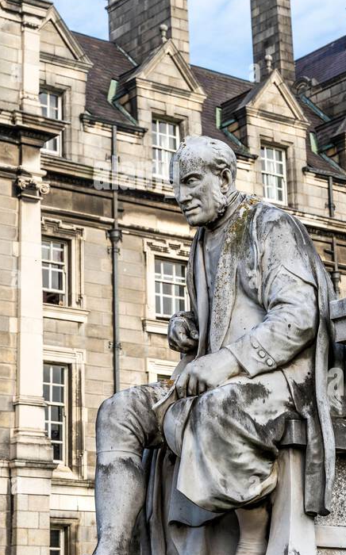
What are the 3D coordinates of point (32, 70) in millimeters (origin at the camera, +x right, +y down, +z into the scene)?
(-2870, -4212, 25372)

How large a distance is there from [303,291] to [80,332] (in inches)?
788

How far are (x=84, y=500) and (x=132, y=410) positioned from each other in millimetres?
19141

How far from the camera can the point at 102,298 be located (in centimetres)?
2646

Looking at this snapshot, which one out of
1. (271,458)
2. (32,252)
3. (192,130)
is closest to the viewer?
(271,458)

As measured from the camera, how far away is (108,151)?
90.9 feet

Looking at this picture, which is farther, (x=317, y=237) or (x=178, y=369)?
(x=317, y=237)

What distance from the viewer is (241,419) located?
5652 mm

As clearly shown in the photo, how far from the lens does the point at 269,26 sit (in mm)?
36585

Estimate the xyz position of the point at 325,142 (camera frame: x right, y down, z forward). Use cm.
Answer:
(408, -362, 3356)

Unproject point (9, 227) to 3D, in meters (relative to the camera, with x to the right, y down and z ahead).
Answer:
(-3.14, -0.95, 24.10)

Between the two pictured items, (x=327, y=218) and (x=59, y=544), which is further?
(x=327, y=218)

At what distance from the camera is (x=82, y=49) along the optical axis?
31942 mm

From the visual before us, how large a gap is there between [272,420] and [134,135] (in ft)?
75.5

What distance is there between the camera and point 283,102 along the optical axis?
105ft

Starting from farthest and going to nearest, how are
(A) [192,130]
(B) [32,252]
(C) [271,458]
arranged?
(A) [192,130]
(B) [32,252]
(C) [271,458]

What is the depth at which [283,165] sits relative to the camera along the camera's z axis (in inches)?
1238

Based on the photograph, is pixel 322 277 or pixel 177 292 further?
pixel 177 292

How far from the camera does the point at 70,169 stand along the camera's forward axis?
26.5m

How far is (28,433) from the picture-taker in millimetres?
23028

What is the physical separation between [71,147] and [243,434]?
21.9 m

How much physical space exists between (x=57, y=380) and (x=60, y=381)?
9 cm

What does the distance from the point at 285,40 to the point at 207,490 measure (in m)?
31.8
